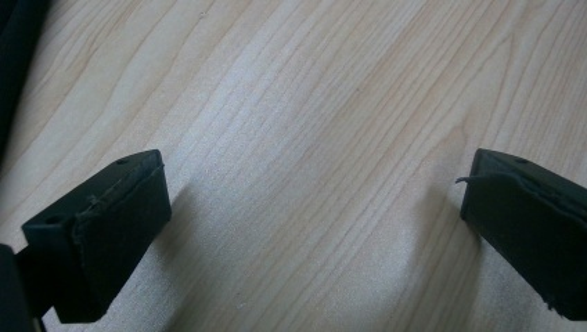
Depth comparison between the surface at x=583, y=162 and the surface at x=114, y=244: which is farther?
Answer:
the surface at x=583, y=162
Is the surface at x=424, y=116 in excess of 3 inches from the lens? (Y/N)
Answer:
Y
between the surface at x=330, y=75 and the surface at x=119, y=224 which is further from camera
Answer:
the surface at x=330, y=75
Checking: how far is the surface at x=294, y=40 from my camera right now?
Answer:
4.9 inches
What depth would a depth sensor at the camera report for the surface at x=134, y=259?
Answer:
2.7 inches
